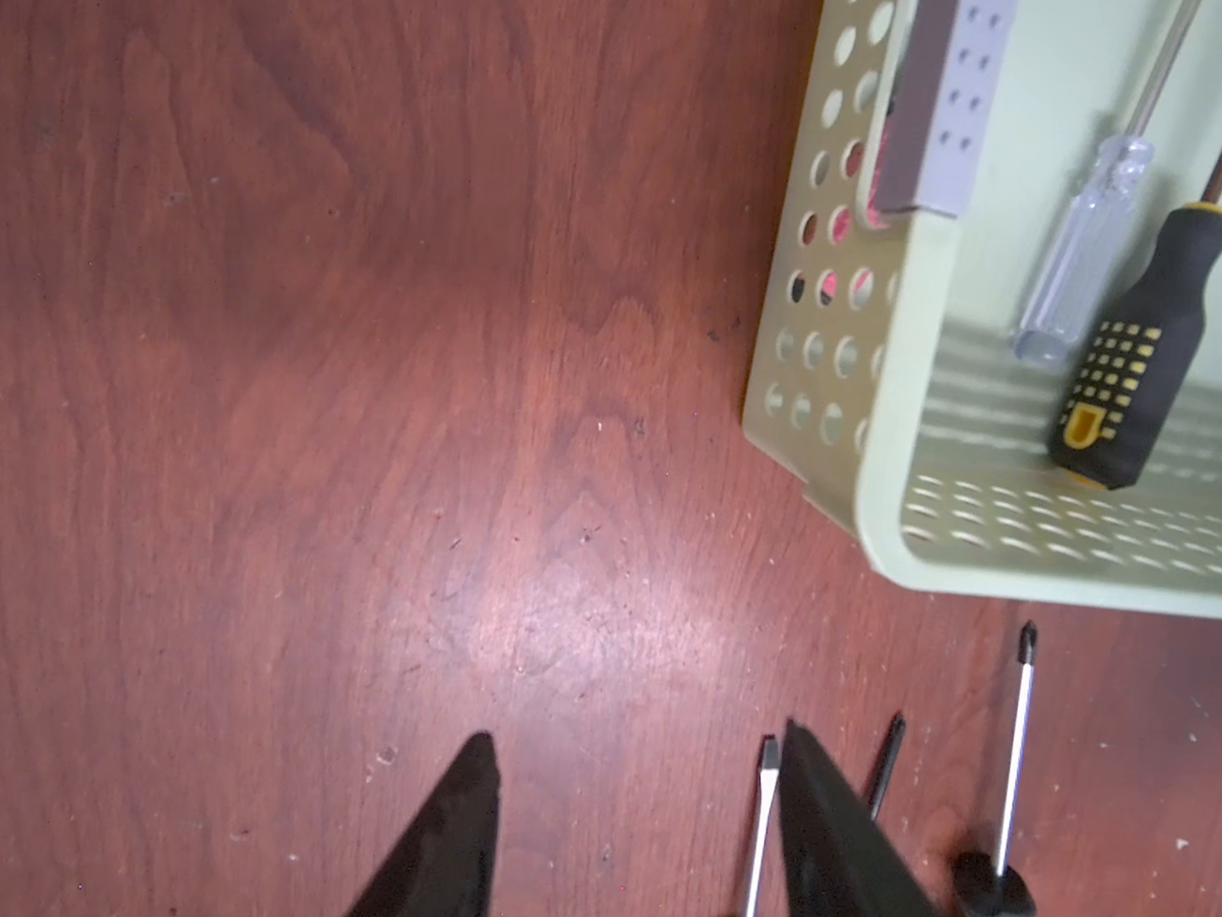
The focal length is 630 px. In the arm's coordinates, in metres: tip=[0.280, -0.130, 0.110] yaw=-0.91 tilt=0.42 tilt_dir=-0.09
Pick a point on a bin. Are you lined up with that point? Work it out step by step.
Bin: pixel (877, 497)
Where the gripper would land: (551, 513)
Error right in the picture ≈ 0.049 m
Error up in the picture ≈ 0.027 m
Picture right, in the arm's axes = (cos(yaw), sin(yaw)) = (cos(-0.91), sin(-0.91)) = (0.614, -0.790)
Picture up, in the arm's axes = (-sin(yaw), cos(yaw)) = (0.790, 0.614)
Move = error right · picture right + error up · picture up = 0.049 · (0.614, -0.790) + 0.027 · (0.790, 0.614) = (0.051, -0.022) m
New position = tip + move = (0.280, -0.130) + (0.051, -0.022) = (0.331, -0.152) m
Length of the move = √(0.051² + (-0.022)²) = 0.056 m
Lined up (within 0.02 m)? 0.056 ≥ 0.02, so no
